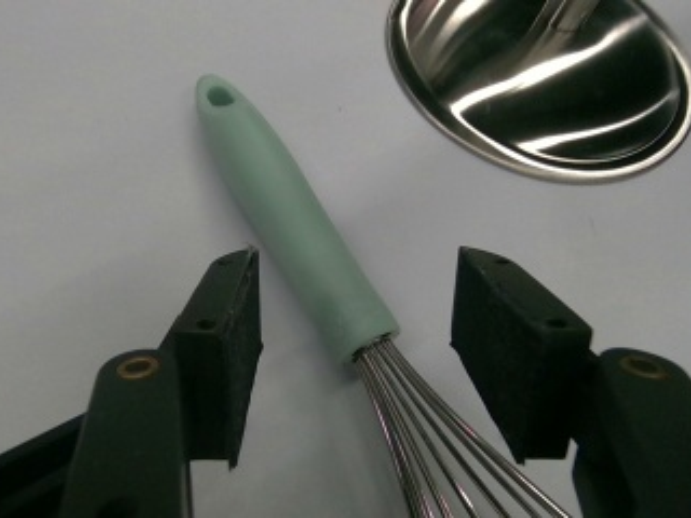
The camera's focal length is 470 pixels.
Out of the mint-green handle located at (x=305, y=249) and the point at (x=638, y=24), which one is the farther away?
Of the mint-green handle located at (x=305, y=249) and the point at (x=638, y=24), the one with the larger depth is the point at (x=638, y=24).
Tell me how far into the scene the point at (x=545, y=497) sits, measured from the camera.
The estimated depth of the point at (x=545, y=497) from the camera is 12.6 cm.
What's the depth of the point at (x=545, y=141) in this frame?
The point at (x=545, y=141) appears at a camera distance of 20.3 cm.
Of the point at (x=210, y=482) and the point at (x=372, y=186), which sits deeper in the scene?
As for the point at (x=210, y=482) and the point at (x=372, y=186), the farther away is the point at (x=372, y=186).
